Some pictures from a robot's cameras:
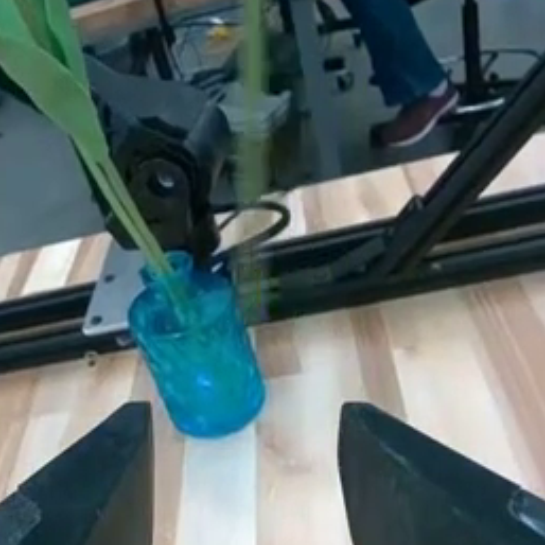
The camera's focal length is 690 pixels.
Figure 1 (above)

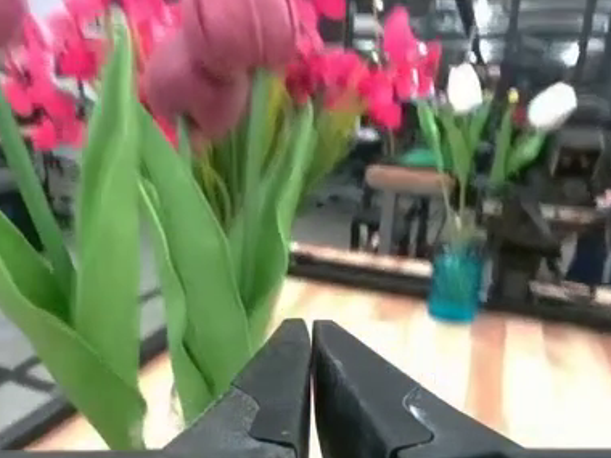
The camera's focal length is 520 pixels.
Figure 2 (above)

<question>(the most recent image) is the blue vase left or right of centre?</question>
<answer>right</answer>
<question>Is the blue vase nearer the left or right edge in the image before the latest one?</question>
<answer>left</answer>
